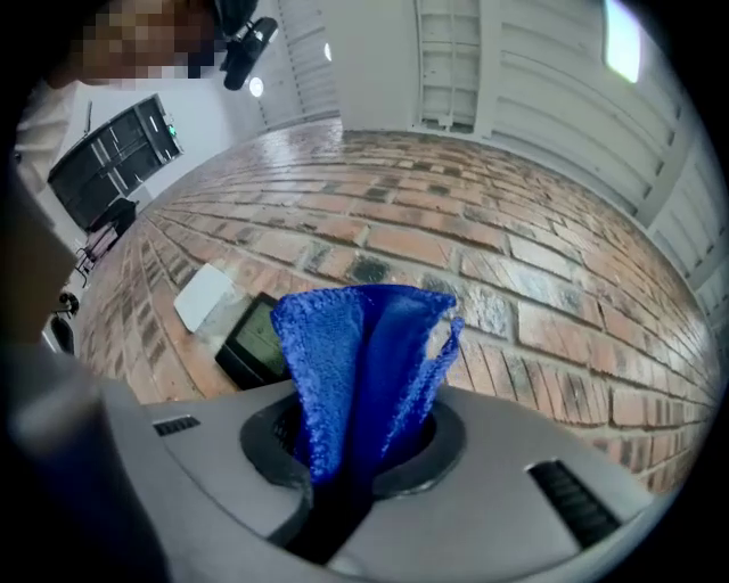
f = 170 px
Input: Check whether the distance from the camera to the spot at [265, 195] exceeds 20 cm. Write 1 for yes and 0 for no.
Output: 1
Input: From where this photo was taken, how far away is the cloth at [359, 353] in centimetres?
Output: 8.4
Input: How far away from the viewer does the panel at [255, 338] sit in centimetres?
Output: 14.3
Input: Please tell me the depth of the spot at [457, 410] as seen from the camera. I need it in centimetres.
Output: 6.2
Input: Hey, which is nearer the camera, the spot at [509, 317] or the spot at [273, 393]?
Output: spot at [273, 393]
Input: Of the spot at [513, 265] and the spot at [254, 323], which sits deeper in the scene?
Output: spot at [513, 265]
